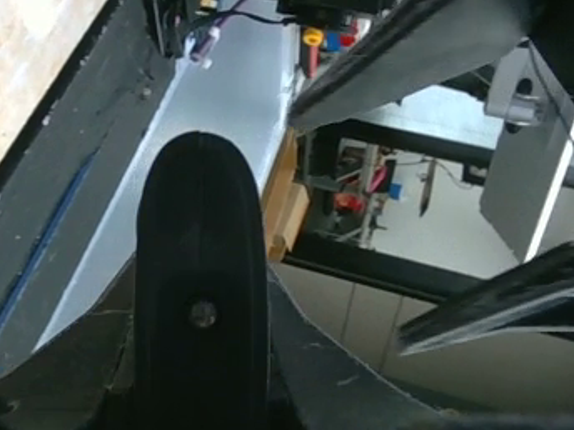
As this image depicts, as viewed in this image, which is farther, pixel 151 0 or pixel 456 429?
pixel 151 0

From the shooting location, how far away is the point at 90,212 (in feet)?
1.498

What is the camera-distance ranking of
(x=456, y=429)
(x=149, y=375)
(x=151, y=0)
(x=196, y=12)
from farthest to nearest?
(x=196, y=12) > (x=151, y=0) > (x=149, y=375) > (x=456, y=429)

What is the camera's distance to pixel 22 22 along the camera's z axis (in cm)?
33.0

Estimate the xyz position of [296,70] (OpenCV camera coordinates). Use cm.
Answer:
(1.1, -22.5, 112.2)

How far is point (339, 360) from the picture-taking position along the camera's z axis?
10.0cm

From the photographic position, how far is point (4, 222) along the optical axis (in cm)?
35.8

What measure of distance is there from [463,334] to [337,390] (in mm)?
87

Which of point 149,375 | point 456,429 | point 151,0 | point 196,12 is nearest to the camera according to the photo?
point 456,429

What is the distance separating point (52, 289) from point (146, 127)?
14.7 centimetres

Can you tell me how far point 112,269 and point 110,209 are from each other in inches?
2.10

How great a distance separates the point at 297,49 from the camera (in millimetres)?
1101

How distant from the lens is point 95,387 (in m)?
0.083

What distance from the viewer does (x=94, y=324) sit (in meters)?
0.106

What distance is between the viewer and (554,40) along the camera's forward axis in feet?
0.671

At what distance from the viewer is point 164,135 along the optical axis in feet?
1.846

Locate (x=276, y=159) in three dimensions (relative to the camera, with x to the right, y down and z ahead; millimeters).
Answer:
(-20, -89, 1144)

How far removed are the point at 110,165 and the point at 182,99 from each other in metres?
0.136

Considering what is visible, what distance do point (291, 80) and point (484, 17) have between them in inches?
36.29

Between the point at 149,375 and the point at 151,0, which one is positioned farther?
the point at 151,0

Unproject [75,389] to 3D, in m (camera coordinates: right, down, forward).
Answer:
(-0.025, 0.020, 0.083)

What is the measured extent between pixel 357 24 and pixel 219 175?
0.461 meters
